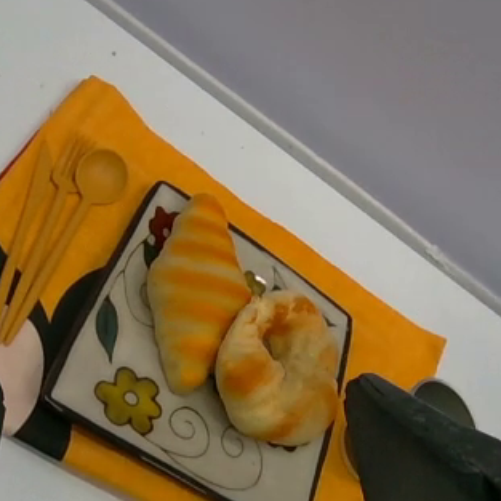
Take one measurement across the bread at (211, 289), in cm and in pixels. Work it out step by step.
Actual size ≈ 6.9 cm
Edges: (150, 304), (245, 281)
Size in pixels = √((245 − 150)² + (304 − 281)²) = 98 px
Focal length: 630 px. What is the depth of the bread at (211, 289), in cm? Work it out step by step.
Depth = focal length × actual size ÷ size in pixels = 630 × 6.9 ÷ 98 = 44.4 cm
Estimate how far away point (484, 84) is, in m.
0.548
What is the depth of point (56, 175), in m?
0.459
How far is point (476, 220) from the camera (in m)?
0.668
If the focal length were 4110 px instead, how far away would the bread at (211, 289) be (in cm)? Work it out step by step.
Depth = focal length × actual size ÷ size in pixels = 4110 × 6.9 ÷ 98 = 289.4 cm
